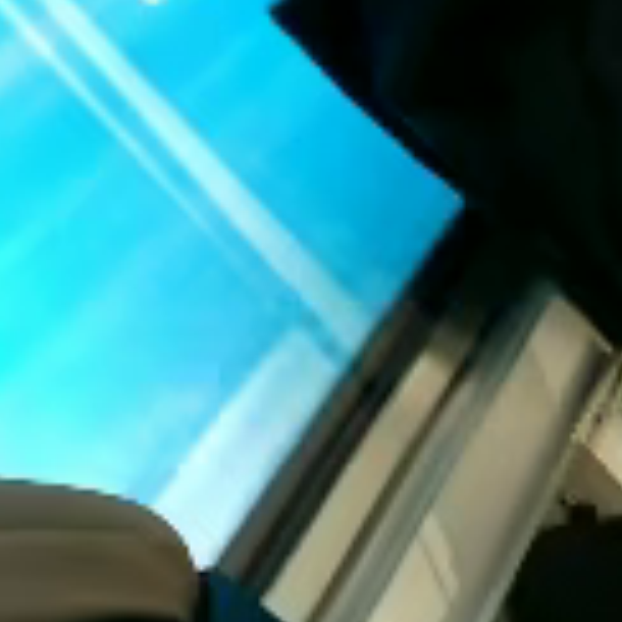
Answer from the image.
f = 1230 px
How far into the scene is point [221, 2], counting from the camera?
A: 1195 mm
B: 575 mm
B
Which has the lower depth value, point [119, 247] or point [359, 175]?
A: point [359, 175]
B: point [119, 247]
B
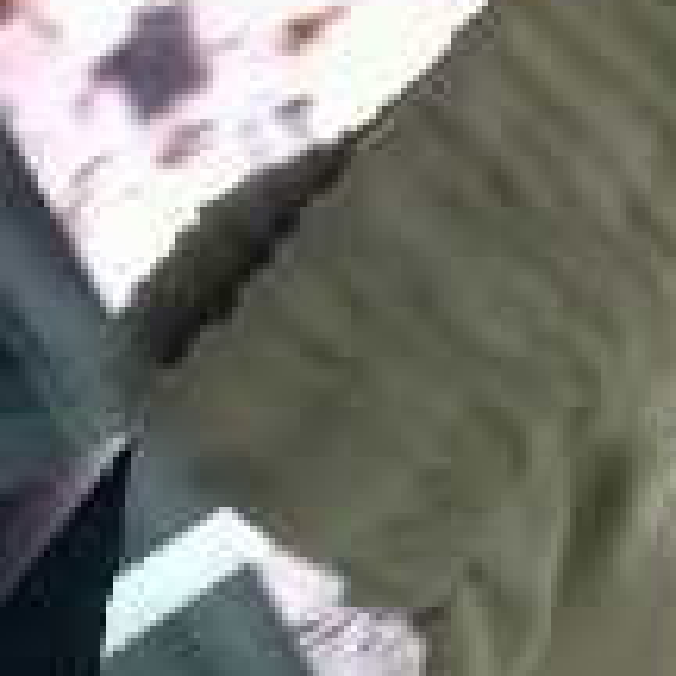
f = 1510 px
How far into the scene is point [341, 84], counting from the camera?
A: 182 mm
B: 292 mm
A
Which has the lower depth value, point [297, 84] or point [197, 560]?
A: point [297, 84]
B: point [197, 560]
A
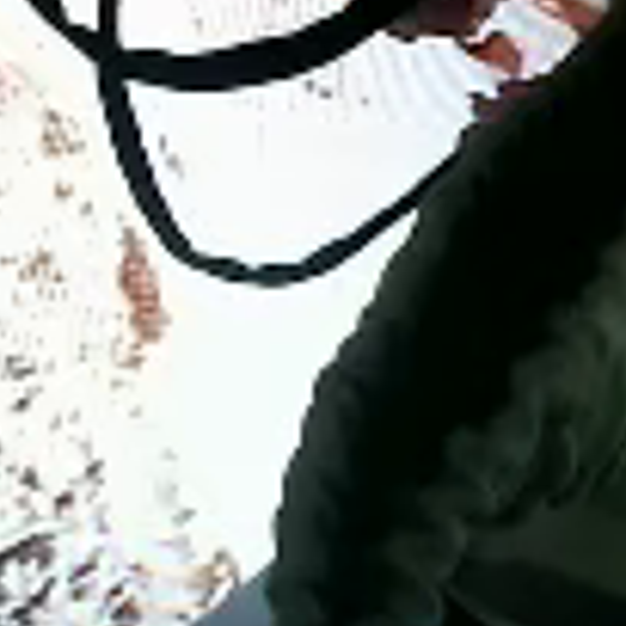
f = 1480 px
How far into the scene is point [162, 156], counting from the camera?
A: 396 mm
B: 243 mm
B
